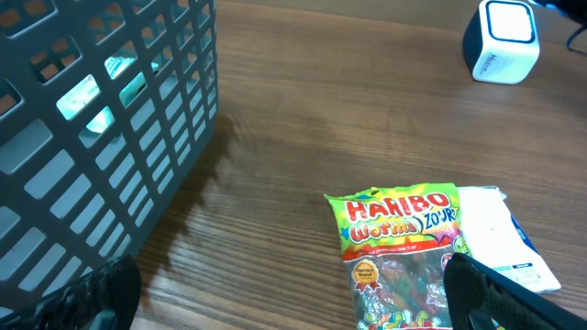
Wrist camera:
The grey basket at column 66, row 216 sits 15.1 centimetres from the gripper's fingertips.
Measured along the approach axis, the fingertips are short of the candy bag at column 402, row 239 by 15.2 centimetres.
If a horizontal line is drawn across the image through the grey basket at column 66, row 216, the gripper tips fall below it.
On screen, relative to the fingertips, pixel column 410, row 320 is lower.
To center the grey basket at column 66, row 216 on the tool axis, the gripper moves 13.1 centimetres left and 3.0 centimetres down.
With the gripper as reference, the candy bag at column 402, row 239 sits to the right.
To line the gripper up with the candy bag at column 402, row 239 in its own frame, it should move 10.3 centimetres right and 11.6 centimetres down.
